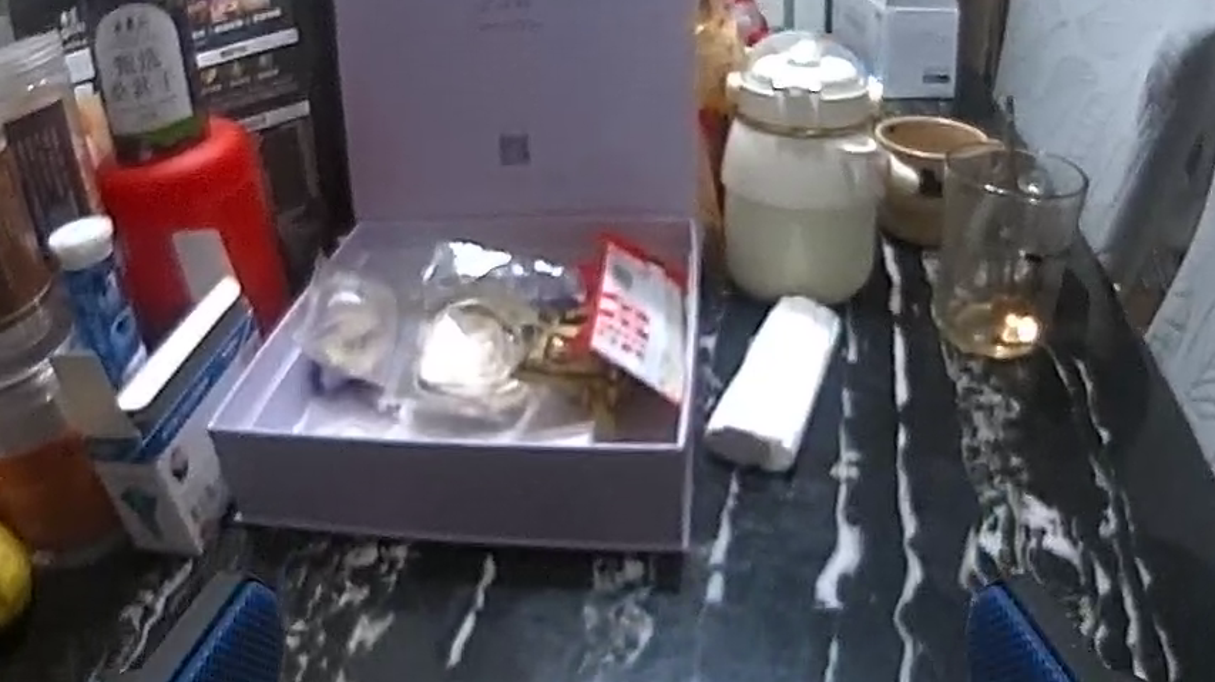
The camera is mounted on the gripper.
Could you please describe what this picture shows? An open pale purple box holding small wrapped items sits on a dark marbled surface with white veins, surrounded by jars, bottles, cartons and a clear glass, with the gripper's blue tips at the bottom edge.
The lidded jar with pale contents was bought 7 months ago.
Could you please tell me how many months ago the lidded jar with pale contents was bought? It was bought 7 months ago.
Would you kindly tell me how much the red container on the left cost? I'm sorry, but the photo doesn't show what the red container cost.
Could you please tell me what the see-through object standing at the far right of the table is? It is a clear drinking glass or glass cup.
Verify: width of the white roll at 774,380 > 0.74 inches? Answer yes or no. Yes
